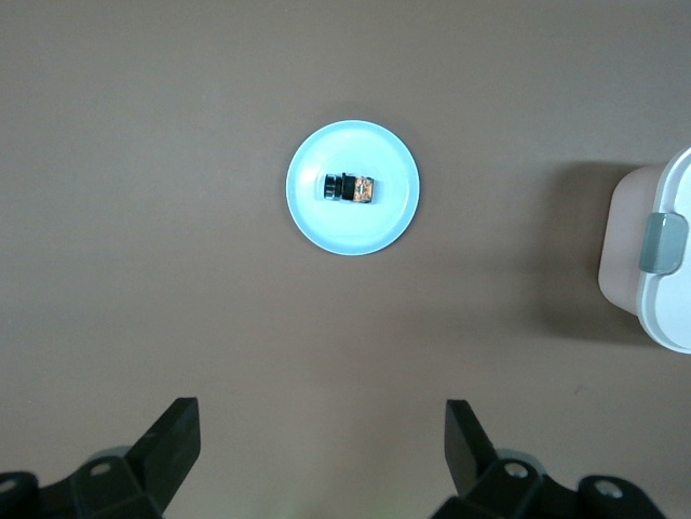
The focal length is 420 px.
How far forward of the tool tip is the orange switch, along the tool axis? Approx. 0.414 metres
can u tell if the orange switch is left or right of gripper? Right
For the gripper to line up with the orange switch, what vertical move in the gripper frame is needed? 0.130 metres up
